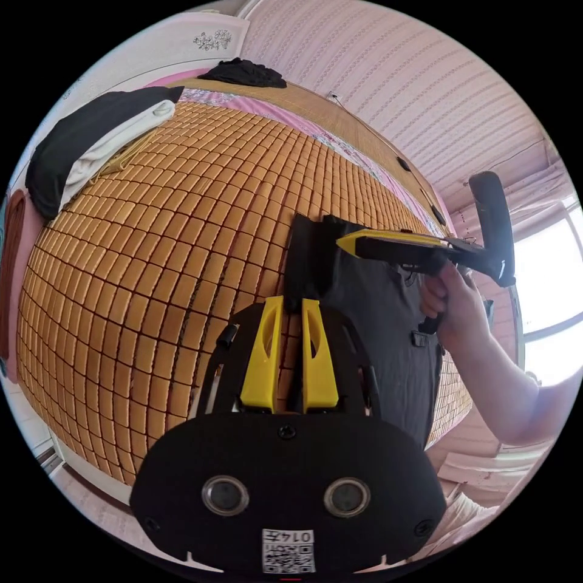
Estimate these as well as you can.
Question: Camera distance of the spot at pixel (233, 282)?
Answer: I'd say 0.206 meters.

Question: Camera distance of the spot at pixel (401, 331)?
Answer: I'd say 0.333 meters.

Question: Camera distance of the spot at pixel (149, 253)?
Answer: I'd say 0.166 meters.

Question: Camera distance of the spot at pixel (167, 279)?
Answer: I'd say 0.171 meters.

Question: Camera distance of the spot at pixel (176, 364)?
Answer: I'd say 0.154 meters.

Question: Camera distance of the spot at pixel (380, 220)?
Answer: I'd say 0.404 meters.

